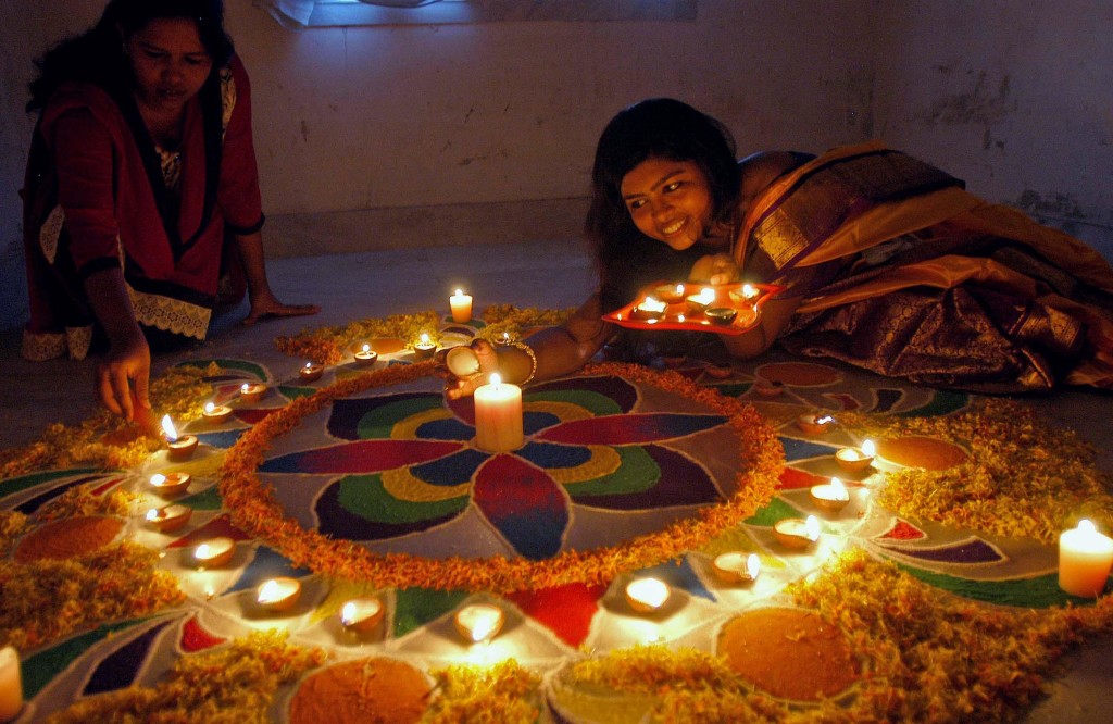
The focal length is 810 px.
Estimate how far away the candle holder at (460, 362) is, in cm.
209.2
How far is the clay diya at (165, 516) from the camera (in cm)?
173.4
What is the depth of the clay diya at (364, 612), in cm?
137.7
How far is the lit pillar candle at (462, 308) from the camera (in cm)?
329.7
